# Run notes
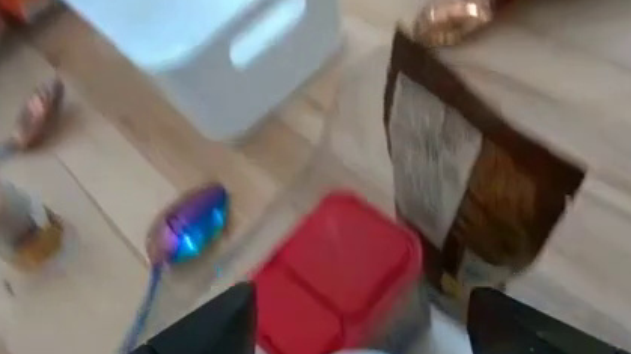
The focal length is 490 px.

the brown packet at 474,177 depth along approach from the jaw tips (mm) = 64
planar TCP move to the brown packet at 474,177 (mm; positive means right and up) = 42, 12
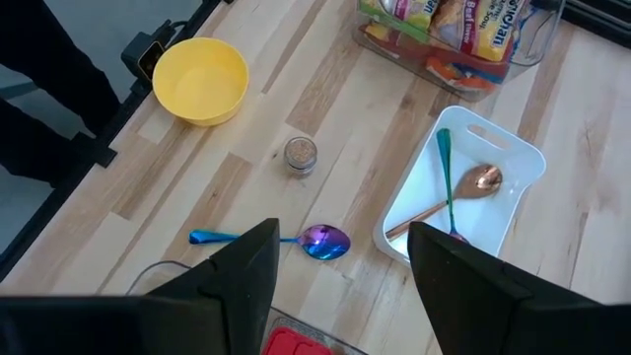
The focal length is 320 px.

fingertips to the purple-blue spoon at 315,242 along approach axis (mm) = 248
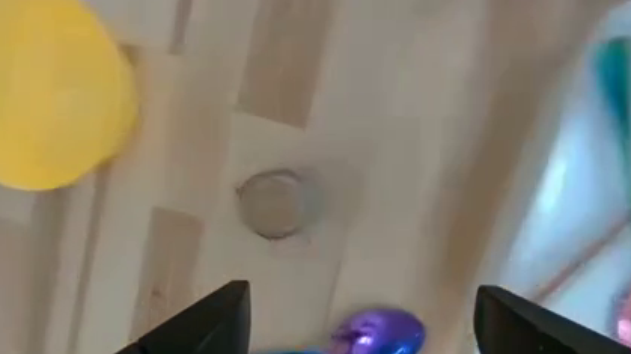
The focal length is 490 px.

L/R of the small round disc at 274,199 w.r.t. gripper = left
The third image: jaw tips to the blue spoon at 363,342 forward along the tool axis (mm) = 171
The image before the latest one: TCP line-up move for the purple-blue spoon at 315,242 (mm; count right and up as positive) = -13, -155
